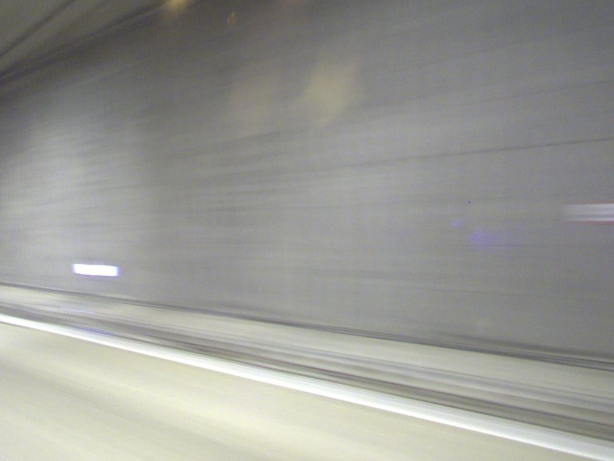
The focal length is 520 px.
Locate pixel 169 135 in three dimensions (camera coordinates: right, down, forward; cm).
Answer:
(-223, -149, 820)

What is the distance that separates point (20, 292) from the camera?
36.2 feet

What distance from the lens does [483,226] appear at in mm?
5758

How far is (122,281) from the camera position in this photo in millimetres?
9053

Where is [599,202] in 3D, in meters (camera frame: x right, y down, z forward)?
(2.60, -0.25, 5.24)

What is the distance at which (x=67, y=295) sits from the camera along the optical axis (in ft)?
32.7

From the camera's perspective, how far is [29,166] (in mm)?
10726

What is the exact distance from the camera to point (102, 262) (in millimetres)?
9392

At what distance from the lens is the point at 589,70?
5.21 m

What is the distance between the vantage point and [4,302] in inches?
387

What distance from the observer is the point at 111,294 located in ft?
30.4
